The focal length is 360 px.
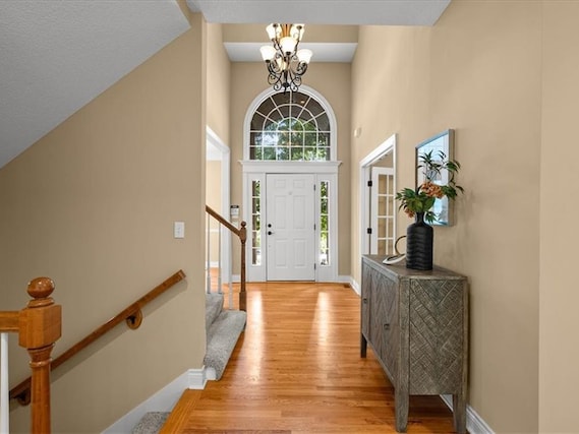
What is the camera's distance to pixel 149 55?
8.13ft

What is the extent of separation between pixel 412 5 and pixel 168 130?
6.00 feet

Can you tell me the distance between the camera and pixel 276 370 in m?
2.80

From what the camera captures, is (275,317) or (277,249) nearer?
(275,317)

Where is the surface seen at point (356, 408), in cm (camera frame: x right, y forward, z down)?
(43, 228, 122)

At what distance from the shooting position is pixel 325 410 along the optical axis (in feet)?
7.41

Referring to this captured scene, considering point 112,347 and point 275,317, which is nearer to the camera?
point 112,347

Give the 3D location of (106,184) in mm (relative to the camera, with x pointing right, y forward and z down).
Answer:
(-1288, 2537, -229)

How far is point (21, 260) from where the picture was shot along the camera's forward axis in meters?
2.60

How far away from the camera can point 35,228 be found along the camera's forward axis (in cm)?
258

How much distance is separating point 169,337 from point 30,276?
111cm

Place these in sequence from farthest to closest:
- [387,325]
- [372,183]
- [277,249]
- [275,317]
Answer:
1. [277,249]
2. [372,183]
3. [275,317]
4. [387,325]

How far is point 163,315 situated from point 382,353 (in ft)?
4.95

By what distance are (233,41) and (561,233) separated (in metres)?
5.24

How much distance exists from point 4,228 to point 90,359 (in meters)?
1.13

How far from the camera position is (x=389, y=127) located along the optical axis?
12.3 feet

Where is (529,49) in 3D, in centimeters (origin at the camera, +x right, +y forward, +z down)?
(104, 154, -73)

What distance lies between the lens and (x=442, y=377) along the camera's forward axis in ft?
6.51

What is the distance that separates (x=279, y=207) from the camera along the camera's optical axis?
6123 mm

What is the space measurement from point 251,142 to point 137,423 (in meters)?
4.63

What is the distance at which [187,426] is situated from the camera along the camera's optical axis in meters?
2.10

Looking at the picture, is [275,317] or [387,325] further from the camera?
[275,317]

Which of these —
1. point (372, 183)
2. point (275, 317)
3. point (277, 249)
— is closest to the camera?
point (275, 317)
